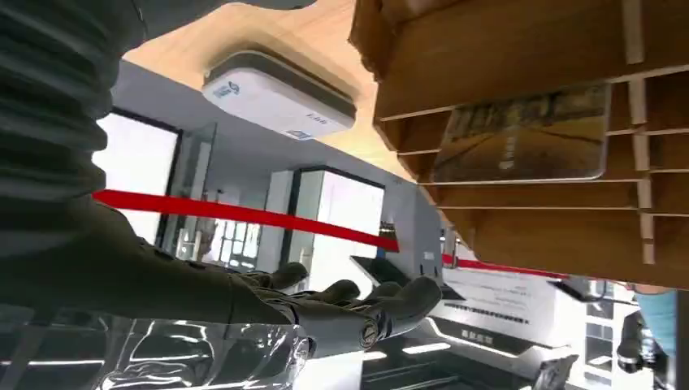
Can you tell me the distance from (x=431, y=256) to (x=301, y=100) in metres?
1.353

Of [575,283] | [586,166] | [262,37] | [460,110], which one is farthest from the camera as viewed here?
[575,283]

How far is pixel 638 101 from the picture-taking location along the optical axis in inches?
4.14

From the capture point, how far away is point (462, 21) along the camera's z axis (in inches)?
5.53

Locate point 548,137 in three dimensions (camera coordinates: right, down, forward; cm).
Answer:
(6.1, -1.8, 10.4)

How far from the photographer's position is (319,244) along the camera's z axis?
3.596 m

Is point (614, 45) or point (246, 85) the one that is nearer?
point (614, 45)

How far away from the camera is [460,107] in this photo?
0.134m

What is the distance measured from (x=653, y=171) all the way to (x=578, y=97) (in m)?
0.049

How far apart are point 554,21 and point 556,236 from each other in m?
0.148

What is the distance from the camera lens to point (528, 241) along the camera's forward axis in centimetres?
22.8

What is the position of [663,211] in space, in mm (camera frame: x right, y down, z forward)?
(130, 6, 142)

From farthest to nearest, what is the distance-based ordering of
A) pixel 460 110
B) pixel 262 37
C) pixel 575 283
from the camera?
pixel 575 283 > pixel 262 37 > pixel 460 110

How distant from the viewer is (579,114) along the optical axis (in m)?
0.102

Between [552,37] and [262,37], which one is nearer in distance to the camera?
[552,37]

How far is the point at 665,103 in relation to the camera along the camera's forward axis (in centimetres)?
11.2

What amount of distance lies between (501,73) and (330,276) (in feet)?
11.889

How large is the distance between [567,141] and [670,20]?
0.041m

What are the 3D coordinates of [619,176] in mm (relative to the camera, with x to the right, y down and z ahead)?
(106, -8, 134)

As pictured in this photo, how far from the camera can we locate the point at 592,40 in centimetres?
10.6

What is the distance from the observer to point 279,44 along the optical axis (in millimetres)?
244
